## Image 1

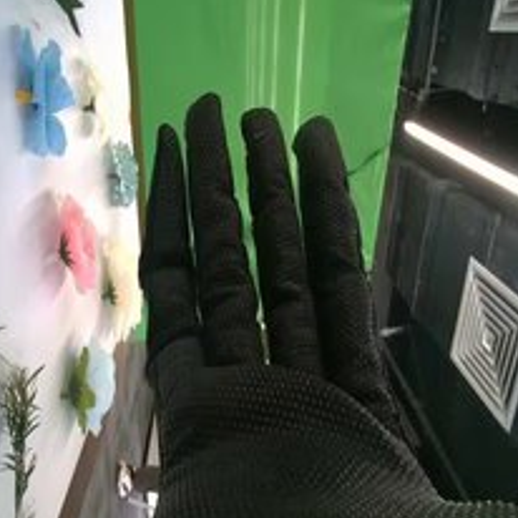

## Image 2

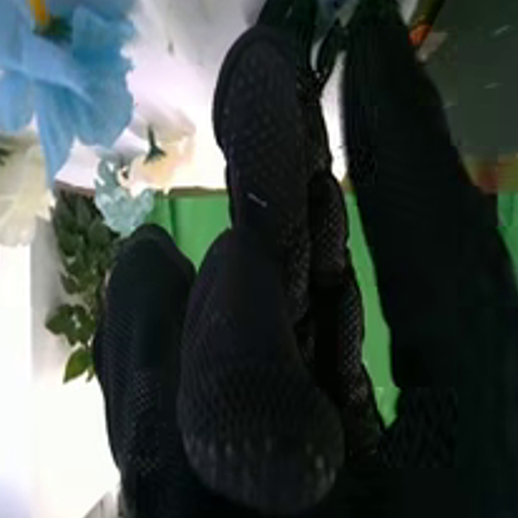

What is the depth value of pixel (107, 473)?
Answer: 309.6 cm
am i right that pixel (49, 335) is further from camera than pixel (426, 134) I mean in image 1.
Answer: No
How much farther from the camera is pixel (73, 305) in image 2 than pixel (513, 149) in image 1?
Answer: 189.5 cm
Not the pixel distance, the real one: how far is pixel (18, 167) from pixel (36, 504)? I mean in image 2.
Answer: 306.7 cm
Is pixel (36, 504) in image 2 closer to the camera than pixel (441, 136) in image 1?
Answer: No
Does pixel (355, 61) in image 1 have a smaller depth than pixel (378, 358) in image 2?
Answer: Yes
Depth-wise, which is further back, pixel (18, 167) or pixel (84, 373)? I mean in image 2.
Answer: Pixel (84, 373)
